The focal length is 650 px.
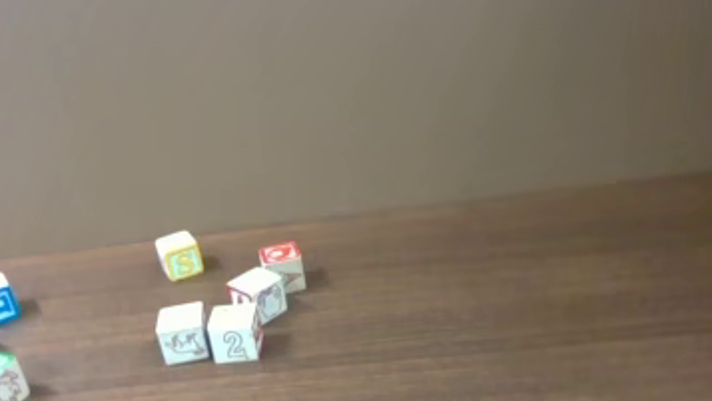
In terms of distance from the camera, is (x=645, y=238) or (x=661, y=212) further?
(x=661, y=212)

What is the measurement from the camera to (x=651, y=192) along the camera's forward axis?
2.035ft

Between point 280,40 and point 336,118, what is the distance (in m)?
0.087

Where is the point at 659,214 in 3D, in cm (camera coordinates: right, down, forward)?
(27.2, 1.3, 57.8)

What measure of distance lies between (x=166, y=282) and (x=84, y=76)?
0.199 m

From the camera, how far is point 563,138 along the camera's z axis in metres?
0.636

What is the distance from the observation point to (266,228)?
2.099 ft

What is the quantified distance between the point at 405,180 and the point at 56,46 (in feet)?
1.115

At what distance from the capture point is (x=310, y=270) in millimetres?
551

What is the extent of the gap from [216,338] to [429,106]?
304 millimetres

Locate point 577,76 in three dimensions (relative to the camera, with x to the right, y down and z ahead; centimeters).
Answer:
(20.9, -11.6, 61.3)

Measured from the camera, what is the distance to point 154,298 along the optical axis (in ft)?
1.759

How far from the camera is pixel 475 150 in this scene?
635 millimetres

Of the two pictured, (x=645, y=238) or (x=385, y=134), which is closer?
(x=645, y=238)

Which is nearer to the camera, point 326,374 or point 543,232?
point 326,374

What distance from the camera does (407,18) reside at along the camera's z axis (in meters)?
0.583

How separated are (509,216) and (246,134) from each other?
0.259 metres

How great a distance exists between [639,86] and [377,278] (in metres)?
0.321

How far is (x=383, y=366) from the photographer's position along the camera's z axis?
0.421 meters

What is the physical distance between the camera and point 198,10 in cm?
56.7

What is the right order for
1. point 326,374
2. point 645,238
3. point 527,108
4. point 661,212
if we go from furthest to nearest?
point 527,108
point 661,212
point 645,238
point 326,374

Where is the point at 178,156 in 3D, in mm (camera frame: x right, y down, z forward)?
(-168, -41, 616)

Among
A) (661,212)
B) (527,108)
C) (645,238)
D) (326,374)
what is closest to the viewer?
(326,374)
